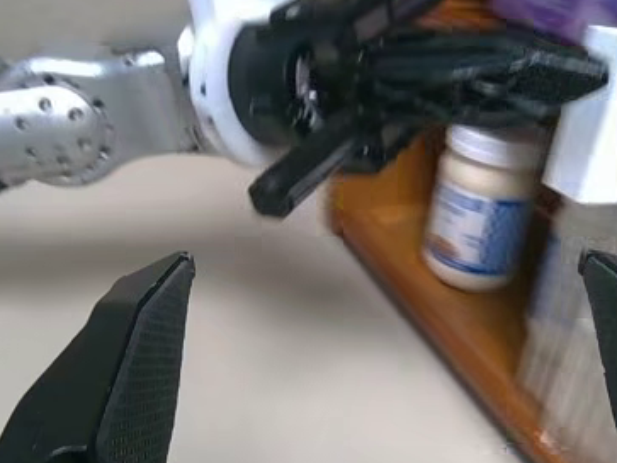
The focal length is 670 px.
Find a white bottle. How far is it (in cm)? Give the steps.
Pixel: (480, 208)
Endpoints: (435, 194), (531, 215)
Apparent size = √((531 − 435)² + (215 − 194)²) = 98 px
Actual size ≈ 5.4 cm
Depth = focal length × actual size / apparent size = 670 × 5.4 / 98 = 36.9 cm
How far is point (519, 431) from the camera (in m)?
0.307
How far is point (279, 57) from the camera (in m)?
0.223
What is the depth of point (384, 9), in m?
0.234
